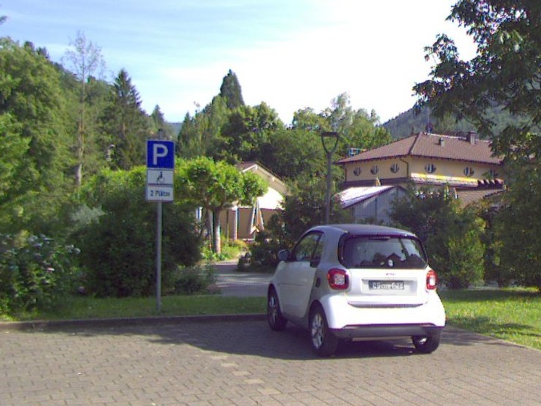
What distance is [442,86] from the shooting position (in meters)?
10.2

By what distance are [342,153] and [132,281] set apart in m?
61.2

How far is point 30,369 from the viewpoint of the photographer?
7411mm

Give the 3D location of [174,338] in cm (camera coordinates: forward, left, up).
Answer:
(920, 117, -165)

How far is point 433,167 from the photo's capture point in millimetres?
65173

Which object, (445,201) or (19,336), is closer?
(19,336)

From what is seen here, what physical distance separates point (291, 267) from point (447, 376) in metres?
2.74

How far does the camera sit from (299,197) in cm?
2850

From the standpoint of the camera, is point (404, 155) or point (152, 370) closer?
point (152, 370)

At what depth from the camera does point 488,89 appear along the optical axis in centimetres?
1125

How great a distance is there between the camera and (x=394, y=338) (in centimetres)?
942

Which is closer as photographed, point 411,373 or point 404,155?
point 411,373

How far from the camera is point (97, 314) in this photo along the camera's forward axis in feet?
34.2

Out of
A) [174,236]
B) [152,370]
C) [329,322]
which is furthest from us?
[174,236]

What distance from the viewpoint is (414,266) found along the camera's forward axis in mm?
8729

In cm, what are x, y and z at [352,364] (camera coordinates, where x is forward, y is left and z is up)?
(798, -93, -176)

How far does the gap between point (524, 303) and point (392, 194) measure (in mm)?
16954

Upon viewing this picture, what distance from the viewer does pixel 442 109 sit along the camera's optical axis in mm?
11866

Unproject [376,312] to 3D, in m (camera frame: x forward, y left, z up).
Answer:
(8.51, -1.29, -1.28)

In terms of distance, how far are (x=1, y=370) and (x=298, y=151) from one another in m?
71.5

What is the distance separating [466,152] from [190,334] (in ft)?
197

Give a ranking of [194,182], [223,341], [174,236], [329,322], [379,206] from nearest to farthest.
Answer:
[329,322] → [223,341] → [174,236] → [379,206] → [194,182]

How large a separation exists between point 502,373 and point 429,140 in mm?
61830
